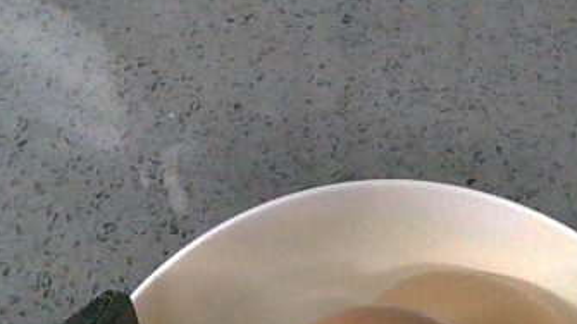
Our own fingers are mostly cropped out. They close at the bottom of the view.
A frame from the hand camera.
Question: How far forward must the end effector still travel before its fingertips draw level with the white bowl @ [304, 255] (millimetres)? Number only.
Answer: 38

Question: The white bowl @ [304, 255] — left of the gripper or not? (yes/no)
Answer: Yes.

